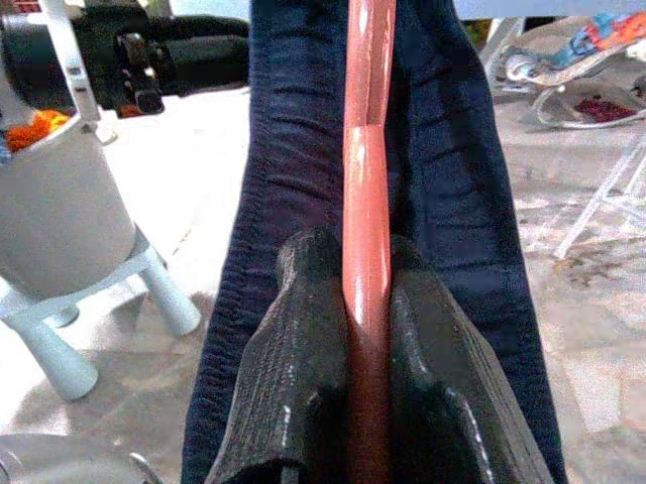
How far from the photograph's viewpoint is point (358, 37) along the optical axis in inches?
3.40

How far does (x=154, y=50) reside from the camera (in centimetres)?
21.3

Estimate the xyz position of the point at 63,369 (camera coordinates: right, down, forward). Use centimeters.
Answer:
(-52.3, 26.8, 82.9)

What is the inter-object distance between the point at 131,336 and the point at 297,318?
3.390 ft

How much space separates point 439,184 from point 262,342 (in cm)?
8.4

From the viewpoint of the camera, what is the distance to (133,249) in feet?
2.693

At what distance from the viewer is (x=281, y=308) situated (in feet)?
0.219

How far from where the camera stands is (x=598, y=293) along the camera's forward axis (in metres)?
0.979

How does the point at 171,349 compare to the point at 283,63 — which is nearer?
the point at 283,63

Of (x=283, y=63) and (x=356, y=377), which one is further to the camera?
(x=283, y=63)

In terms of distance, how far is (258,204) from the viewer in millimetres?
120

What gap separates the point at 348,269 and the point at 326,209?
0.173 feet

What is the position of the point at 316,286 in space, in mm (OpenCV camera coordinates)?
(-1, 8, 70)

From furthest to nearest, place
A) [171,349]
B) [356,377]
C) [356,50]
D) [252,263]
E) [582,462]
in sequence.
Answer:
1. [171,349]
2. [582,462]
3. [252,263]
4. [356,50]
5. [356,377]

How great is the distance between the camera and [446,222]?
121 millimetres

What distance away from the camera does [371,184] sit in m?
0.081

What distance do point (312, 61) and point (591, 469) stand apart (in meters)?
0.915

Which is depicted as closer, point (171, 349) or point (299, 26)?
point (299, 26)

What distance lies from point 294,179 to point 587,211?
111.0cm

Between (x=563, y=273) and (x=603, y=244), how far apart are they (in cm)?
16.3

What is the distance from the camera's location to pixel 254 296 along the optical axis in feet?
0.354

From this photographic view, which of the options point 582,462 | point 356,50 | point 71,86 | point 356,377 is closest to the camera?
point 356,377

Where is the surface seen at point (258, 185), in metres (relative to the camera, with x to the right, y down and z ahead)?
(-0.019, -0.015, 0.122)
